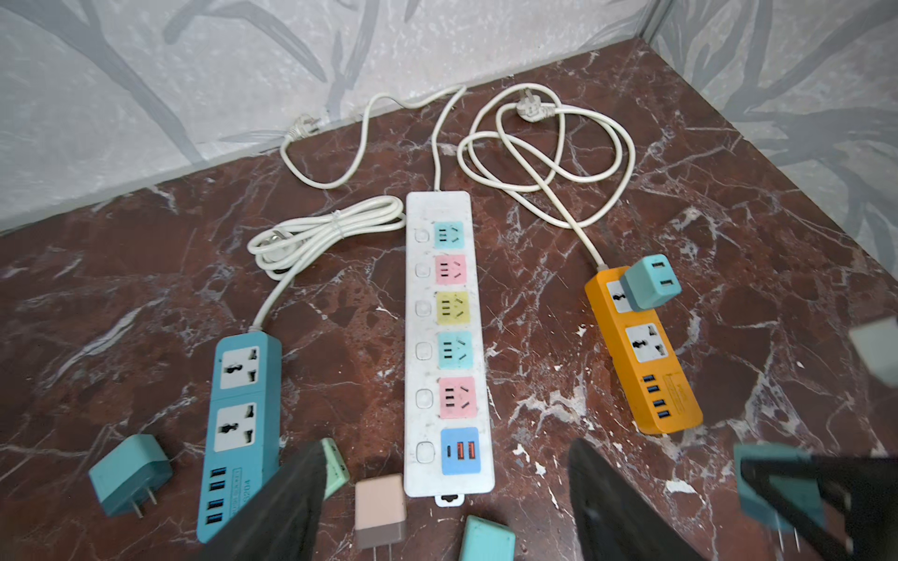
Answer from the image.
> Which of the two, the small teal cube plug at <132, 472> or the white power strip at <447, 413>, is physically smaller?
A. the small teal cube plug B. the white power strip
A
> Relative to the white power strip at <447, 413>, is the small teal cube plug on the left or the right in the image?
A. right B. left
B
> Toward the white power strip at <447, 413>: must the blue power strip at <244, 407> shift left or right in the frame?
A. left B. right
B
